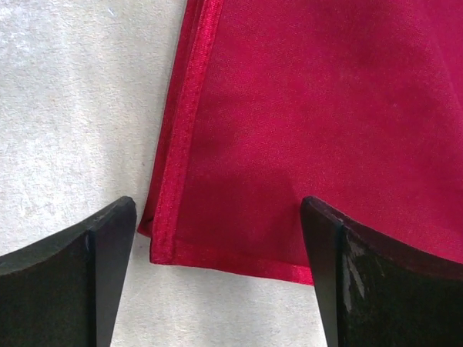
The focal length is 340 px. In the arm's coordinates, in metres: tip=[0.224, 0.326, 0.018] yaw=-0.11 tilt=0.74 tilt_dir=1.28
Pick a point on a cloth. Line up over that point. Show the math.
Cloth: at (354, 93)
Where the gripper would land: (216, 200)
Error right in the picture: about 0.066 m
Error up in the picture: about 0.049 m
Picture right, in the arm's axes = (cos(yaw), sin(yaw)) = (cos(-0.11), sin(-0.11)) = (0.994, -0.110)
Picture up, in the arm's axes = (-sin(yaw), cos(yaw)) = (0.110, 0.994)
Move = error right * picture right + error up * picture up = 0.066 * (0.994, -0.110) + 0.049 * (0.110, 0.994) = (0.071, 0.041) m
New position = tip + move = (0.224, 0.326) + (0.071, 0.041) = (0.295, 0.367) m
Distance to move = sqrt(0.071^2 + 0.041^2) = 0.082 m
Lined up already (within 0.02 m)? 0.082 >= 0.02, so no
